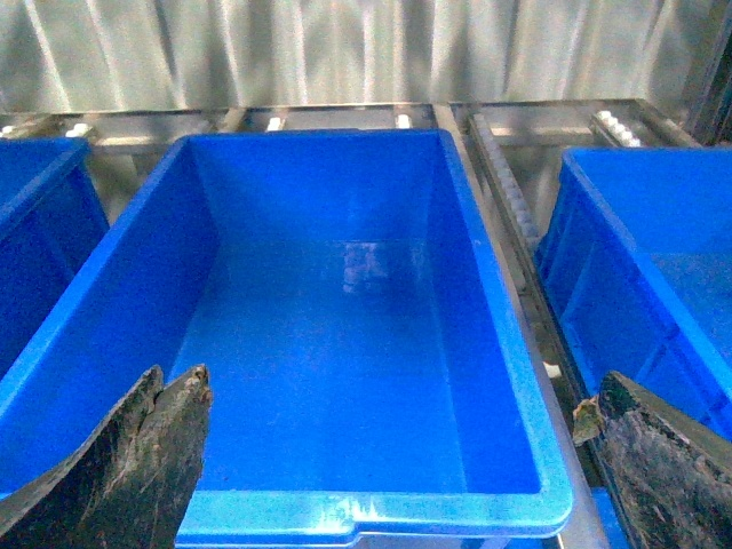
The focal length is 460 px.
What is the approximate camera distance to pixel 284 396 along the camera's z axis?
0.49 meters

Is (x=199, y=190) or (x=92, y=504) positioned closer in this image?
(x=92, y=504)

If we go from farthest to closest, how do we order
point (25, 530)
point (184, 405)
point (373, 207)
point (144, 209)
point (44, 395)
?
point (373, 207) → point (144, 209) → point (44, 395) → point (184, 405) → point (25, 530)

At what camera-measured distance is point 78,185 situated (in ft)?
1.97

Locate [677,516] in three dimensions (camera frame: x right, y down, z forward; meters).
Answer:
(0.053, 0.040, 0.077)

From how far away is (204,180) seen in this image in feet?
2.17

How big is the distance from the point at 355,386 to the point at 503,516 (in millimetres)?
290

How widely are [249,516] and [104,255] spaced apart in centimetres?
28.7

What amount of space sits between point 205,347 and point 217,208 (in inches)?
9.22

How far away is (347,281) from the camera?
0.65 meters

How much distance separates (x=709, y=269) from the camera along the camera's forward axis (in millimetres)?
660

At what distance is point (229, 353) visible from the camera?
540 mm

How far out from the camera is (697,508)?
73 millimetres

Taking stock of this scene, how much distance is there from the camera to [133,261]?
0.45m

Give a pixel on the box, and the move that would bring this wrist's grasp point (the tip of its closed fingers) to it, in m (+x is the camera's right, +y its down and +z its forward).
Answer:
(366, 508), offset (-0.008, 0.092, 0.126)

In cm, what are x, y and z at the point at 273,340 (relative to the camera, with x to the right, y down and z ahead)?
(-11.4, 7.4, 56.0)

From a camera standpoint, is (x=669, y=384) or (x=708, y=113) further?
(x=708, y=113)
